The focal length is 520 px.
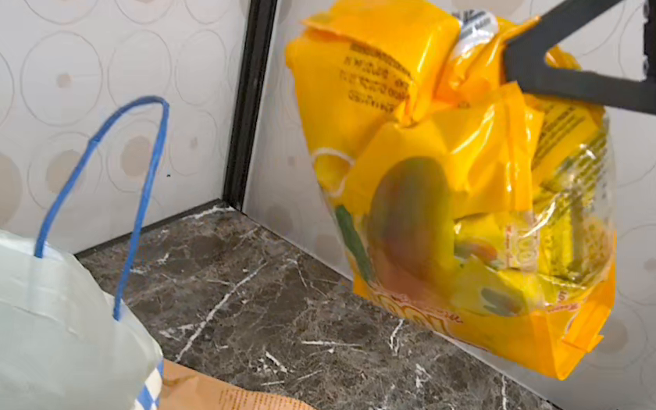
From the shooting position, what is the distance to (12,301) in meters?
0.337

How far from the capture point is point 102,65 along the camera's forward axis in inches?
27.47

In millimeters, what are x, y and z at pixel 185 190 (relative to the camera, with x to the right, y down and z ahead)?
(-241, -17, 915)

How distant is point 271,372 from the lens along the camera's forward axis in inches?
24.51

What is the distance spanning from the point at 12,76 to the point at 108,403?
0.435 metres

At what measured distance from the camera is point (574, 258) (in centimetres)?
21.1

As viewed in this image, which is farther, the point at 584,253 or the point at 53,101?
the point at 53,101

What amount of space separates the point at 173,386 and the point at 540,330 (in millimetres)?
400

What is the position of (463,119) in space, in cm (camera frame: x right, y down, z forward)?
(5.1, -2.8, 20.1)

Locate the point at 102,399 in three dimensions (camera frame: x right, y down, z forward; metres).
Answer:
(-0.141, 0.115, 0.317)

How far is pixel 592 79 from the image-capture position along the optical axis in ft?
0.691

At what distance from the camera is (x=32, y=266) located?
335 millimetres

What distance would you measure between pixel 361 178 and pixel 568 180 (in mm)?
83

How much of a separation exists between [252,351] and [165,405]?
7.00 inches

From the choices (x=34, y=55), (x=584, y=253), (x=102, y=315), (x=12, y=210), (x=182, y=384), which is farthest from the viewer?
(x=12, y=210)

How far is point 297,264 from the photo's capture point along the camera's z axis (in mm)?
835

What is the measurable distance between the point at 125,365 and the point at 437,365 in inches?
20.05

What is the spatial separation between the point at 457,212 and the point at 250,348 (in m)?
0.503

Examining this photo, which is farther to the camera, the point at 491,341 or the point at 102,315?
the point at 102,315

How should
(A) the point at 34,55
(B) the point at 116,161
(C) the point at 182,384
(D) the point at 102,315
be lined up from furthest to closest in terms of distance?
(B) the point at 116,161 → (A) the point at 34,55 → (C) the point at 182,384 → (D) the point at 102,315

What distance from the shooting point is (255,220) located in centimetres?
101.4

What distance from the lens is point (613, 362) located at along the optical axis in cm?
71.8
